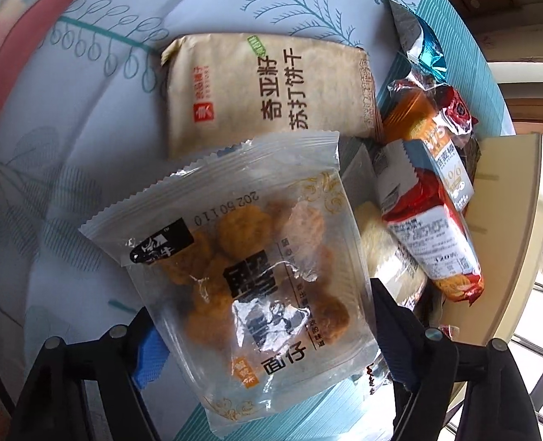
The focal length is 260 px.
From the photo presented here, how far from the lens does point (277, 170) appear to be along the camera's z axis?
8.9 cm

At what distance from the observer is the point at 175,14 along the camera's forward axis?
0.320 ft

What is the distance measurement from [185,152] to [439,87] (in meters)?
0.172

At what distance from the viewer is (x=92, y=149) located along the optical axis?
0.329 feet

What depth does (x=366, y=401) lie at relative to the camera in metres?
0.238

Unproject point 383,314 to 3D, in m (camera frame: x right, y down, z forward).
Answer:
(0.044, 0.037, 0.088)

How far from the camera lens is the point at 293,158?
0.294 feet

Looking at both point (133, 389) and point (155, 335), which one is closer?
point (133, 389)

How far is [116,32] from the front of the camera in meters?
0.088

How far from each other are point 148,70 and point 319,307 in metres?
0.135

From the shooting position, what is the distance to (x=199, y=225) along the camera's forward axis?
0.271 ft

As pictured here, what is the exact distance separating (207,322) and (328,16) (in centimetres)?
18.7

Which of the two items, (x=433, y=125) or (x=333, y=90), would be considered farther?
(x=433, y=125)

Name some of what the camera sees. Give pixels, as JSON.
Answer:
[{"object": "clear nugget bag", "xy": [250, 265]}]

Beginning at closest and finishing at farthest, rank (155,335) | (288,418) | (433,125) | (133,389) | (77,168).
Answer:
(133,389), (155,335), (77,168), (433,125), (288,418)

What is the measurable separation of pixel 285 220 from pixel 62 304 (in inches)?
5.44

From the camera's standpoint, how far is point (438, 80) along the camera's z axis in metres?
0.140

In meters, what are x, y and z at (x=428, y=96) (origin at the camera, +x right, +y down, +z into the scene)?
(0.110, -0.085, 0.137)
